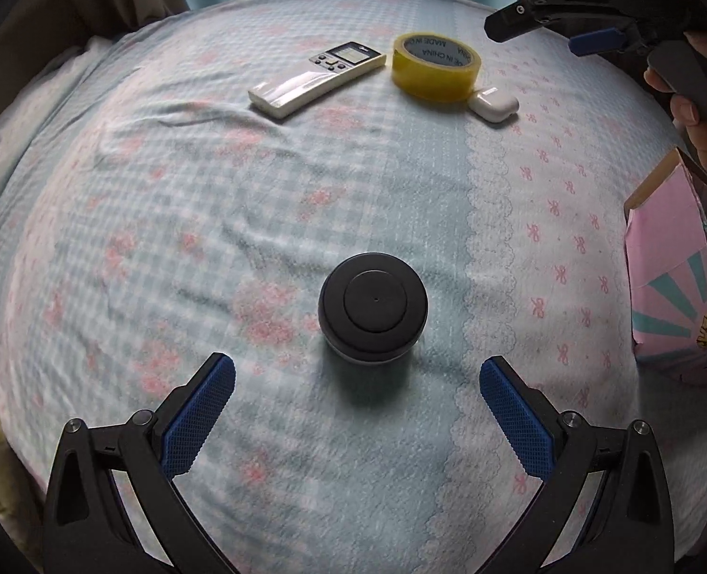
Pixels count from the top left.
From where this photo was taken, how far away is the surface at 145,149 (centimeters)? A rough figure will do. 23
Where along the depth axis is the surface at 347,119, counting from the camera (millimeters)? 232
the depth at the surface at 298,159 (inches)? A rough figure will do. 9
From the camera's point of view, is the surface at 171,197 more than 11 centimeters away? yes
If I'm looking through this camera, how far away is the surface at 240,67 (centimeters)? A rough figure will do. 27
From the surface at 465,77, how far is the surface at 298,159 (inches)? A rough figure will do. 7
